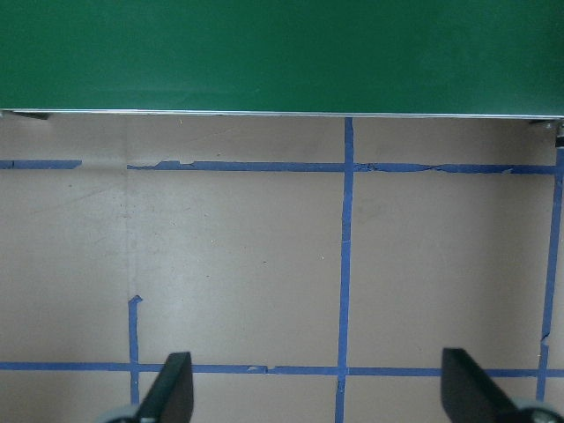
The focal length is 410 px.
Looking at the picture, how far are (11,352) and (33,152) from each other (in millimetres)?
239

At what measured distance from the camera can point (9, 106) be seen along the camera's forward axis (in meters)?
0.38

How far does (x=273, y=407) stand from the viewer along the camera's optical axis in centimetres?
48.8

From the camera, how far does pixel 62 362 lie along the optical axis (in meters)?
0.48

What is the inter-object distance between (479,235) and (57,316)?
500 millimetres

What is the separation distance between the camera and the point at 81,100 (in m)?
0.38

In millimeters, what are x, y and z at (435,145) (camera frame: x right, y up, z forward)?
(168, 73, 456)

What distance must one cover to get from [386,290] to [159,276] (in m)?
0.26

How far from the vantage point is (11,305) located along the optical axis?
478 mm

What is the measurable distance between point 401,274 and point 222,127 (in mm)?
264

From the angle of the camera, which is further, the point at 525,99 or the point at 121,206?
the point at 121,206

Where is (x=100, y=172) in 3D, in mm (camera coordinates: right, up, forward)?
(-209, 44, 462)

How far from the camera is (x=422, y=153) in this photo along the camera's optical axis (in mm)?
457

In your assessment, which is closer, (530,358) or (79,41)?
(79,41)

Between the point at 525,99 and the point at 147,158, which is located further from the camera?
the point at 147,158

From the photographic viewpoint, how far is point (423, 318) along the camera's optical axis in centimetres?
47.6

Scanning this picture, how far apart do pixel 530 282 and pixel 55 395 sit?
57.8 cm

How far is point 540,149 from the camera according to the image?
45.6cm

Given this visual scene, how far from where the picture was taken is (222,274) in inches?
18.61

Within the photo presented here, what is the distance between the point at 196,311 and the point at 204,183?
0.15 m

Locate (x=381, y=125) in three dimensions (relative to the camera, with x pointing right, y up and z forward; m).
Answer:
(0.107, 0.095, 0.455)
